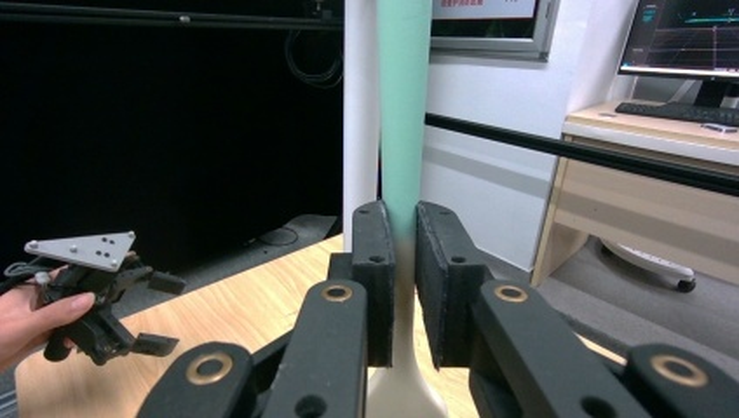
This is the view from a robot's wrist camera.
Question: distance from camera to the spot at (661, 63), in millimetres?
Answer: It's roughly 1371 mm from the lens.

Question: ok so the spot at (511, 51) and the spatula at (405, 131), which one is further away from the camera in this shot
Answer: The spot at (511, 51), I'd say.

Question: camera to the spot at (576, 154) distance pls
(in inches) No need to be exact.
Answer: Close to 42 in.

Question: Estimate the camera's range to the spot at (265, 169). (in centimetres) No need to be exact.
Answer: It's 162 cm away.

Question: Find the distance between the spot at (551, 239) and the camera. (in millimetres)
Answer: Depth: 1598 mm.

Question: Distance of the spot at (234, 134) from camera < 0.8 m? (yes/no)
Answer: No.

